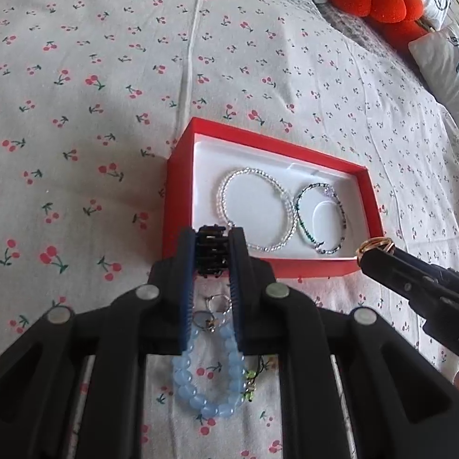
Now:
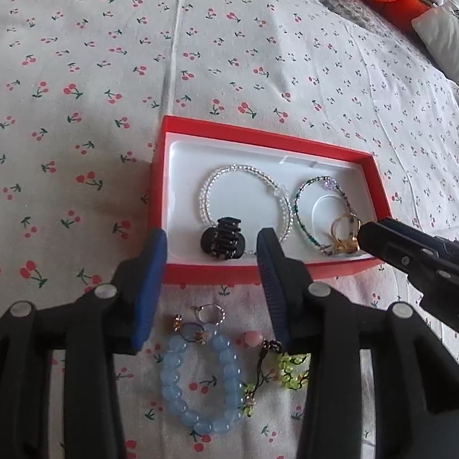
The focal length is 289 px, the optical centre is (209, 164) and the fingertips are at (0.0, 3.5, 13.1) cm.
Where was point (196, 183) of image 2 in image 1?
[213, 181]
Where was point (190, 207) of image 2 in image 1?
[208, 203]
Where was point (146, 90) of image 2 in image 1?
[165, 89]
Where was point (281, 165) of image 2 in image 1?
[288, 171]
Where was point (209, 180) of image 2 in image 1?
[225, 180]
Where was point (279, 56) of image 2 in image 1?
[286, 68]
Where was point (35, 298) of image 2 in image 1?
[55, 284]
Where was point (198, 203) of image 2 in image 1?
[215, 201]
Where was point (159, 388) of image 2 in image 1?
[170, 373]
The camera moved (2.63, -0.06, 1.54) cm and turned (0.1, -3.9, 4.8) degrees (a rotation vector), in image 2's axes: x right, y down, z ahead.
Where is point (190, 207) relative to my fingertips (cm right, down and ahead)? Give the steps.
In image 1: (208, 203)
Lens distortion: small
With the camera's turn undone = (208, 203) rotated by (-0.1, 3.9, -4.8) degrees = (231, 203)
Disparity in x = 231 - 190 = 41 px
Pixels from centre = 231 - 209 = 22 px
Depth = (focal length * move right - pixels from centre * move ahead) / disparity = (289 * 2.63 - 22 * 1.54) / 41 = (760.07 - 33.88) / 41 = 726.19 / 41 = 17.7 cm
Right of the camera = (x - centre x) * depth / focal length = (190 - 209) * 17.7 / 289 = -1.2 cm
Down from the camera = (y - centre y) * depth / focal length = (207 - 164) * 17.7 / 289 = 2.6 cm
Offset = (right, down, depth) - fingertips = (-1.2, 2.6, 17.7) - (0.0, 3.5, 13.1) = (-1.2, -0.9, 4.6) cm
Is that point where the fingertips would close? no
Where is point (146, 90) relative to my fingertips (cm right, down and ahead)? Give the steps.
In image 1: (165, 89)
Lens distortion: small
With the camera's turn undone = (165, 89) rotated by (-0.1, 3.9, -4.8) degrees = (179, 93)
Disparity in x = 179 - 146 = 33 px
Pixels from centre = 179 - 209 = -30 px
Depth = (focal length * move right - pixels from centre * move ahead) / disparity = (289 * 2.63 - (-30) * 1.54) / 33 = (760.07 - (-46.2)) / 33 = 806.27 / 33 = 24.4 cm
Right of the camera ~ -5.6 cm
Down from the camera ~ -6.5 cm
Offset = (right, down, depth) - fingertips = (-5.6, -6.5, 24.4) - (0.0, 3.5, 13.1) = (-5.6, -10.0, 11.3) cm
Is that point where the fingertips would close? no
